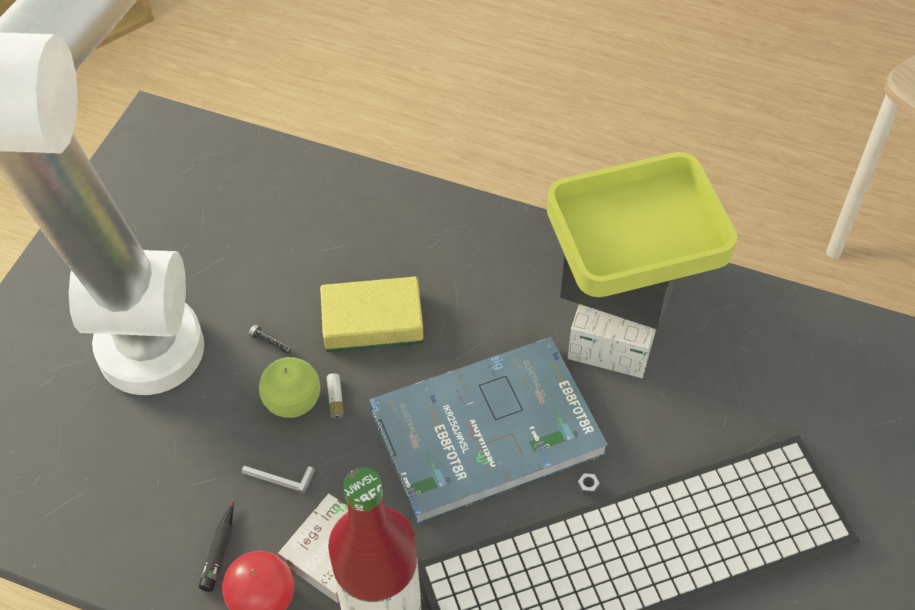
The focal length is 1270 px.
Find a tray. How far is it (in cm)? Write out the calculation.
Location: (640, 223)
Endpoints: (560, 243), (721, 203)
Size in pixels = √((721 − 560)² + (243 − 203)²) = 166 px
Physical size ≈ 17.7 cm
Distance = focal length × physical size / size in pixels = 1270 × 17.7 / 166 = 135.4 cm
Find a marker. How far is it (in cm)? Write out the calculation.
Location: (217, 551)
Endpoints: (204, 591), (233, 500)
Size in pixels = √((233 − 204)² + (591 − 500)²) = 96 px
Physical size ≈ 10.0 cm
Distance = focal length × physical size / size in pixels = 1270 × 10.0 / 96 = 132.3 cm
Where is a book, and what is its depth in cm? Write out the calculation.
Location: (486, 428)
Endpoints: (392, 461), (579, 393)
Size in pixels = √((579 − 392)² + (461 − 393)²) = 199 px
Physical size ≈ 21.6 cm
Distance = focal length × physical size / size in pixels = 1270 × 21.6 / 199 = 137.8 cm
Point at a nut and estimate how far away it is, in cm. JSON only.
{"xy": [588, 478], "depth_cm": 134.2}
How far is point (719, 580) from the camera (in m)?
1.267
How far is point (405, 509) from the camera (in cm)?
133.0
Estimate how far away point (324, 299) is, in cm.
144.2
